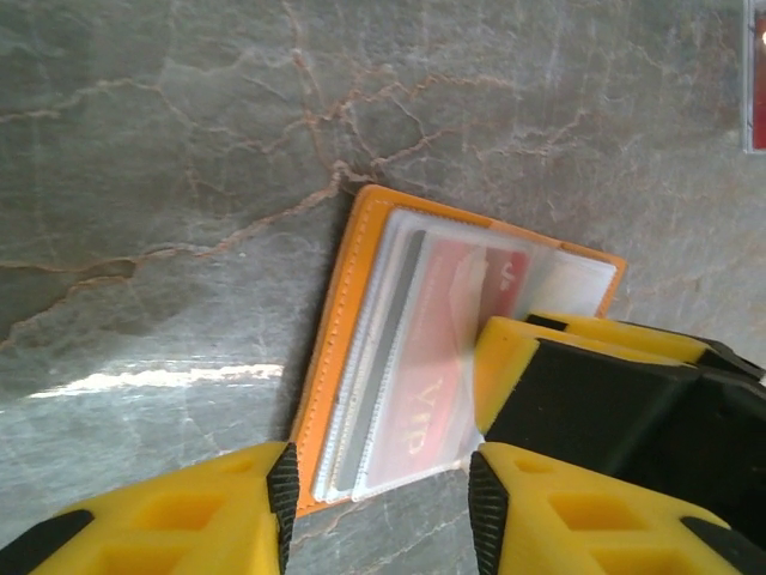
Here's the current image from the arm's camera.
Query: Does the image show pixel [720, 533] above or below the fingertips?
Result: Below.
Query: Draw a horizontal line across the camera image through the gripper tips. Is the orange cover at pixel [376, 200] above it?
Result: Yes.
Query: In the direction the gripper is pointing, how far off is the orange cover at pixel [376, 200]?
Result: Approx. 2.1 inches.
